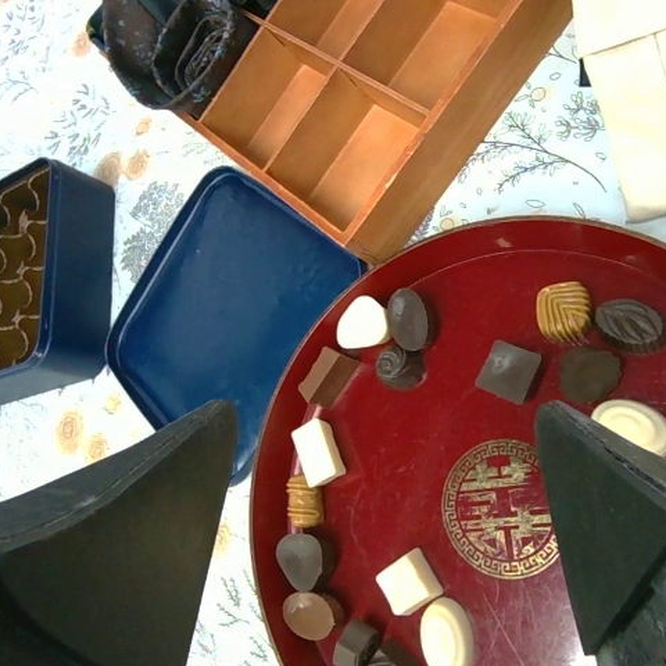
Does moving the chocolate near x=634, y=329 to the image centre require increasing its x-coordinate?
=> no
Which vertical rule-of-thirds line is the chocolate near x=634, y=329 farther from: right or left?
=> left
